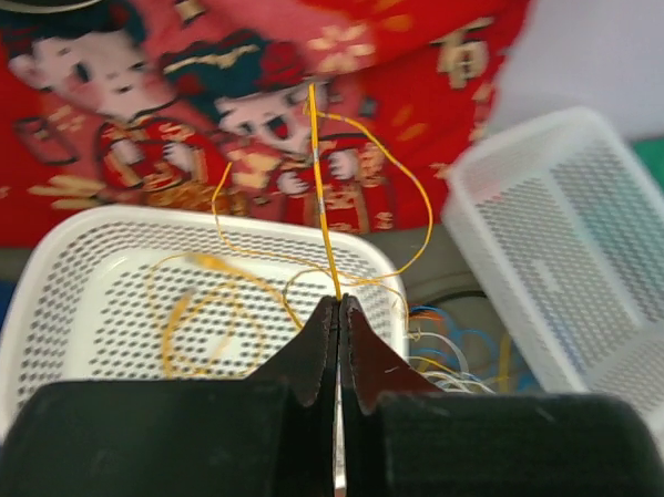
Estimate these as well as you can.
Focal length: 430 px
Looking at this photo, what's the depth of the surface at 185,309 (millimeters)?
Roughly 483 mm.
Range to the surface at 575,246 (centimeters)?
Roughly 60.0 cm.
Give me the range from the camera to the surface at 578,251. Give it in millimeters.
Roughly 598 mm.
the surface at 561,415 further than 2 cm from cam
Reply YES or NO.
YES.
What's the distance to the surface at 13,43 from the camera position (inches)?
Roughly 13.7 in.
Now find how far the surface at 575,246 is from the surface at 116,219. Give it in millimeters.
Roughly 582 mm.
